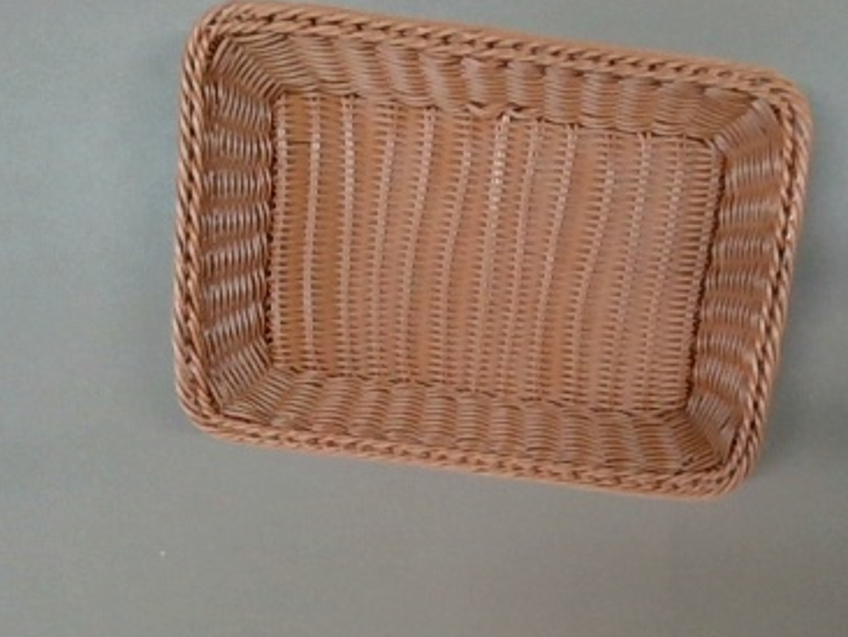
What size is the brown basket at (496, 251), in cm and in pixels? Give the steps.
Actual size ≈ 34.4 cm
Edge pixels: (179, 211), (786, 289)
Size in pixels = √((786 − 179)² + (289 − 211)²) = 612 px
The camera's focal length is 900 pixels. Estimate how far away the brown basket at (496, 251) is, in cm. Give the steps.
Depth = focal length × actual size ÷ size in pixels = 900 × 34.4 ÷ 612 = 50.6 cm
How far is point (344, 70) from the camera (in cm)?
51.9
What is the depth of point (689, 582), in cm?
61.5
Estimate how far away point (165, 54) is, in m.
0.543
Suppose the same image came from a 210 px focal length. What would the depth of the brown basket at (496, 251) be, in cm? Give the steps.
Depth = focal length × actual size ÷ size in pixels = 210 × 34.4 ÷ 612 = 11.8 cm
